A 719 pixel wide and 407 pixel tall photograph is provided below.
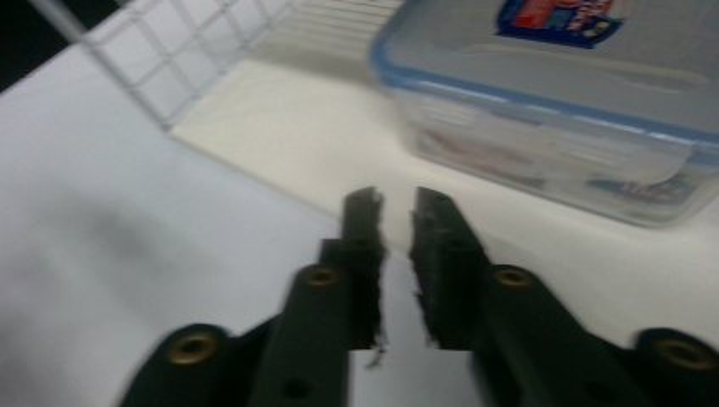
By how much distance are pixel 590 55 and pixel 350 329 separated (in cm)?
10.5

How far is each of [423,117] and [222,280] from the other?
0.385 ft

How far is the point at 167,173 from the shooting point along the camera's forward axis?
0.226 meters

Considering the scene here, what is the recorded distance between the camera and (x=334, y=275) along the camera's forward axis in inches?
2.98

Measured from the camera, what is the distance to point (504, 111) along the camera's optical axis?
0.111 m

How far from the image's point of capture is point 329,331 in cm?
6.1

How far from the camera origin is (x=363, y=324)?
81mm

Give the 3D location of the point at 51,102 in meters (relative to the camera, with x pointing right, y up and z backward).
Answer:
(-0.261, 0.085, -0.311)

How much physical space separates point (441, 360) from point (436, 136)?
0.084 m

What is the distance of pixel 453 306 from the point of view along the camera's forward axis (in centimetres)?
7.9

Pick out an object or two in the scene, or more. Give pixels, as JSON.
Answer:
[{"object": "clear lidded box", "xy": [560, 100]}]

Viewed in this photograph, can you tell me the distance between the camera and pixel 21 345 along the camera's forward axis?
0.179m

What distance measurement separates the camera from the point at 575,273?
0.414 ft

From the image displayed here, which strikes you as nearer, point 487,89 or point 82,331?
point 487,89

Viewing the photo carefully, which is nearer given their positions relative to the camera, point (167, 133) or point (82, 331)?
point (82, 331)

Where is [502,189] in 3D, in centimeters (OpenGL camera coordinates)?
(5.9, 0.6, -15.1)

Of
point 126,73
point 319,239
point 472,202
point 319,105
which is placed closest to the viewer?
point 472,202
